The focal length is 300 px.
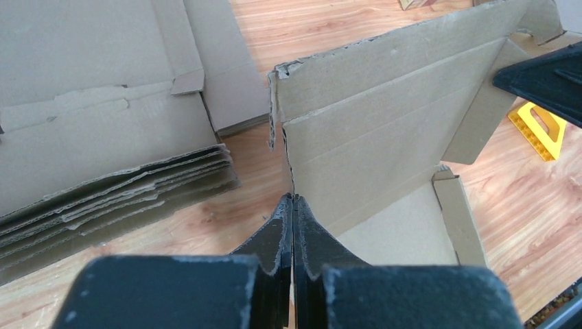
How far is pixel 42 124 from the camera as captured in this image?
0.739 feet

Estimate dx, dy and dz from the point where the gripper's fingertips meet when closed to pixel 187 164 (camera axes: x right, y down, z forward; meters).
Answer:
(-0.078, -0.019, 0.066)

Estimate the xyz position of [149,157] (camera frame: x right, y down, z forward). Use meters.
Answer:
(-0.121, -0.008, 0.244)

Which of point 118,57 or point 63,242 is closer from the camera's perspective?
point 63,242

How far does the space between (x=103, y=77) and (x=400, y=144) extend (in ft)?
0.830

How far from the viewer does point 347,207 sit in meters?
0.246

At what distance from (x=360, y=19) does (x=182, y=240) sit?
33.8 cm

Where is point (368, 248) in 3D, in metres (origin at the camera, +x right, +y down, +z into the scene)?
(0.073, 0.081, 0.296)

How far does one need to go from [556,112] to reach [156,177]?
288 mm

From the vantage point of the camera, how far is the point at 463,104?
240 millimetres

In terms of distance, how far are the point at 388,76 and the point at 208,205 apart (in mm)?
202

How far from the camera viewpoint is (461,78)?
0.209m

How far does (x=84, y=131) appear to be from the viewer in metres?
0.233

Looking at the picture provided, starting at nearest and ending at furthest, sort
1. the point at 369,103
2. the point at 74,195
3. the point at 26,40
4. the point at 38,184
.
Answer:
the point at 369,103 < the point at 74,195 < the point at 38,184 < the point at 26,40

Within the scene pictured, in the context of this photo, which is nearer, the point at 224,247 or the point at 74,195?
the point at 74,195

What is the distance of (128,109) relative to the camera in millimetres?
244

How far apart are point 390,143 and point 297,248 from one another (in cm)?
14.9

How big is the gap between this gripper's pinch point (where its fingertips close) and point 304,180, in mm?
28

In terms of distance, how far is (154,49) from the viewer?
26.9 centimetres

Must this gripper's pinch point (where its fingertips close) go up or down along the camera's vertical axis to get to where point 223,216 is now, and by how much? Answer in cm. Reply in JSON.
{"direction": "down", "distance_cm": 3.1}

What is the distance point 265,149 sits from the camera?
31.1 cm

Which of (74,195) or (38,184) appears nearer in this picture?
(74,195)

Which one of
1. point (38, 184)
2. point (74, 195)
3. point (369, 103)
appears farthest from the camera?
point (38, 184)

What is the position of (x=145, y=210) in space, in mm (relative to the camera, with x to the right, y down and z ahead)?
(-111, 32, 218)

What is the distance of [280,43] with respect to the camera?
1.109 ft

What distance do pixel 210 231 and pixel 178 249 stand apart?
0.103 ft

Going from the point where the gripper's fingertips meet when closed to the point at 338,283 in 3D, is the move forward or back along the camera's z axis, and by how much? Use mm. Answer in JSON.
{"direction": "back", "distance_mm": 116}
